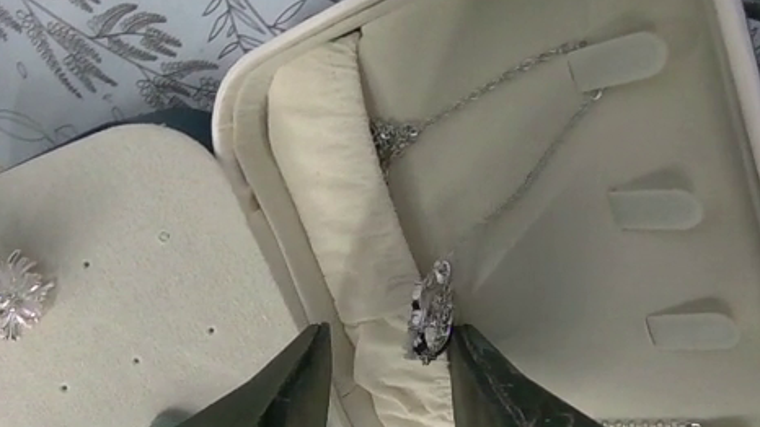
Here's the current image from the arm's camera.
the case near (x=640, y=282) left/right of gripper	right
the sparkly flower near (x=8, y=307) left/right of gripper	left
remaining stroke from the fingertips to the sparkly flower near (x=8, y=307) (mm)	7
